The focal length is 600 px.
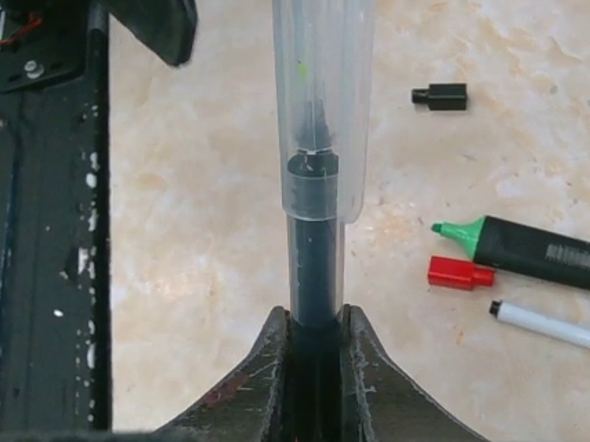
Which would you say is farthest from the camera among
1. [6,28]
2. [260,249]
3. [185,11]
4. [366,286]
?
[6,28]

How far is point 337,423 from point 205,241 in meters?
0.298

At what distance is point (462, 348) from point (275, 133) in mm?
184

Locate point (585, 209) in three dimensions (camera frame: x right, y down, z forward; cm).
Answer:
(15.8, -0.6, 31.3)

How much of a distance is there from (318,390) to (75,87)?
1.321 feet

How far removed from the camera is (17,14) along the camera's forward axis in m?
0.499

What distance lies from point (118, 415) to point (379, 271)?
165 millimetres

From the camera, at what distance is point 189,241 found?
374 millimetres

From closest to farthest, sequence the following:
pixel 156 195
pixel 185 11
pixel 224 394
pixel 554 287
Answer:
pixel 224 394
pixel 185 11
pixel 554 287
pixel 156 195

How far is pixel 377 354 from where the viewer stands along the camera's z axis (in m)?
0.111

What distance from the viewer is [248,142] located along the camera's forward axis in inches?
15.67

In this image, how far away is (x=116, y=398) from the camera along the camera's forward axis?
33.9 centimetres

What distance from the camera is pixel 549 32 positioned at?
37.3cm

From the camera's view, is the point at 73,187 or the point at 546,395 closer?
the point at 546,395

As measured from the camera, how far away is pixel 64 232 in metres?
0.400

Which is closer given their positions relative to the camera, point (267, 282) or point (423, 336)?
point (423, 336)

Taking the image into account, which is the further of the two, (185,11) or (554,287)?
(554,287)

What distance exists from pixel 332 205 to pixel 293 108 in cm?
1.7

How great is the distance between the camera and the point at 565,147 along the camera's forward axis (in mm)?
334

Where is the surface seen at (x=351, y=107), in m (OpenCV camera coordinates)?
(0.009, -0.018, 0.096)

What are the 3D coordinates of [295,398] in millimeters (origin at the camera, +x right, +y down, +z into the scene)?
(0, 27, 90)

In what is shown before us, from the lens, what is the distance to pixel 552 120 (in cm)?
34.3

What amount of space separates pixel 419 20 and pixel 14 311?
324mm
